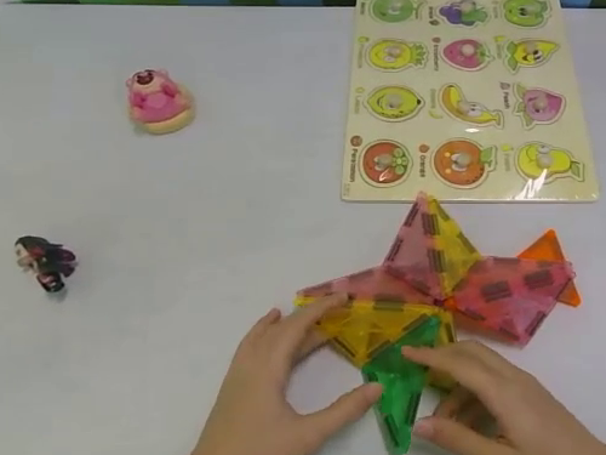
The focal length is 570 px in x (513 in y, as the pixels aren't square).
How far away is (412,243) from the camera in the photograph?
429 millimetres

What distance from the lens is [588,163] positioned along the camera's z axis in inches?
18.20

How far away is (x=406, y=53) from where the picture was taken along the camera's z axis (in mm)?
551

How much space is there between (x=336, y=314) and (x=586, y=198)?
0.783 ft

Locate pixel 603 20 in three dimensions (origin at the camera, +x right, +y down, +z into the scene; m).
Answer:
(0.319, -0.248, 0.541)

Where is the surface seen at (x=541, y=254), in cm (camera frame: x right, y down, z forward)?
(18.9, 2.6, 43.2)

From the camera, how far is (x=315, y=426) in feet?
1.208

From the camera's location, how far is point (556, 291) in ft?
1.297

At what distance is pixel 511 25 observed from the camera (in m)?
0.552

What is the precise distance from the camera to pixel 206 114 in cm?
54.9

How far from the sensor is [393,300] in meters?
0.401

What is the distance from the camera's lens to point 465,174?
1.568 feet

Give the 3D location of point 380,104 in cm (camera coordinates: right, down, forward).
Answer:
(7.1, -12.8, 52.8)
